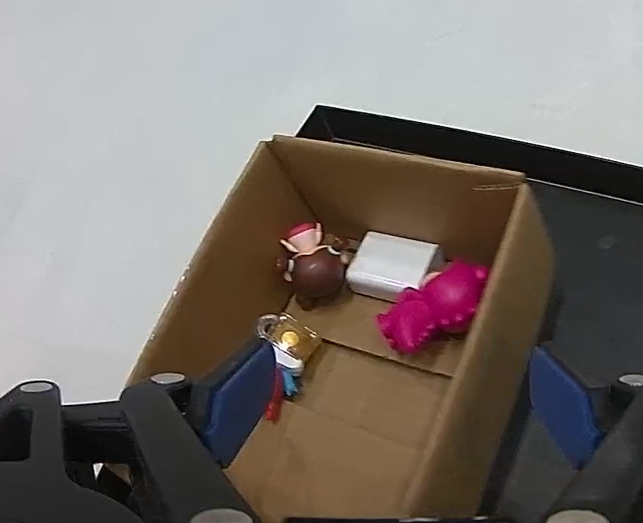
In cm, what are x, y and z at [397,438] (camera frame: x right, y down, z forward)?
(3.8, 9.3, 30.9)

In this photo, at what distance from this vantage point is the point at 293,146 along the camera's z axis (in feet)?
1.029

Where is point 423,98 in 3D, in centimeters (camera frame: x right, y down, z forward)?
(7.2, -11.6, 41.4)

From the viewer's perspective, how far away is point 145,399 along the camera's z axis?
9.1cm

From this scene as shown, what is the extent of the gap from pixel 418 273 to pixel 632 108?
0.185 m

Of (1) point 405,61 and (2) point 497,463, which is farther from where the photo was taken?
(1) point 405,61

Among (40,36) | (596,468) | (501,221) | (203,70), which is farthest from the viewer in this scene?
(40,36)

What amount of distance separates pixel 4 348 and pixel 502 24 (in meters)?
0.483

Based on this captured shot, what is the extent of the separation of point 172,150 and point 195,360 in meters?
0.234

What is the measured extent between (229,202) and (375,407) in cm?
13.4

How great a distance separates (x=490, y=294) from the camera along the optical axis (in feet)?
0.744

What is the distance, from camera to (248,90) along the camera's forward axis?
485mm

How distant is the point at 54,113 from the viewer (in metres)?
0.590

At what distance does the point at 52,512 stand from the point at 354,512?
0.856 ft

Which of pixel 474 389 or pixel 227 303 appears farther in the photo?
pixel 227 303

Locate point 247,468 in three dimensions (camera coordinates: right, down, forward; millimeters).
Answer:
(-44, 117, 328)

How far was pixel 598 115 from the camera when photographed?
1.166 ft

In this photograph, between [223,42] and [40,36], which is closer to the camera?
[223,42]

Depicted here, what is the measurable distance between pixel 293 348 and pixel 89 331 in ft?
0.630

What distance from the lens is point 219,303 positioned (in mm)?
314

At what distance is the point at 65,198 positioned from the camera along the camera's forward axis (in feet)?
1.688

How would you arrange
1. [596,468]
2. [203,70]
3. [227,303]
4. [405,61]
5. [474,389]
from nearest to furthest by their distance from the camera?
[596,468]
[474,389]
[227,303]
[405,61]
[203,70]

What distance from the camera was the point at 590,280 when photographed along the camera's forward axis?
31.3cm
